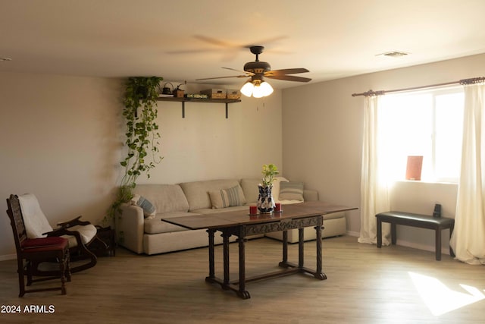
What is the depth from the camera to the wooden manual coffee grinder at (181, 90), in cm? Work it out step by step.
Opposite edges: (184, 81), (181, 98)
Actual size parallel to the image plane: about 24.9 cm
Apparent size = sqrt((184 - 181)^2 + (98 - 81)^2) = 17 px
Focal length: about 450 px
Depth = focal length * actual size / apparent size = 450 * 24.9 / 17 = 659.1 cm
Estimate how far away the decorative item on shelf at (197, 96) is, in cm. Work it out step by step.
Opposite edges: (184, 95), (208, 96)
Actual size parallel to the image plane: about 34.8 cm
Apparent size = sqrt((208 - 184)^2 + (96 - 95)^2) = 24 px
Depth = focal length * actual size / apparent size = 450 * 34.8 / 24 = 652.5 cm
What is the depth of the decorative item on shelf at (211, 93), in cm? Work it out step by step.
Opposite edges: (200, 92), (226, 92)
Actual size parallel to the image plane: about 40.3 cm
Apparent size = 226 - 200 = 26 px
Depth = focal length * actual size / apparent size = 450 * 40.3 / 26 = 697.5 cm
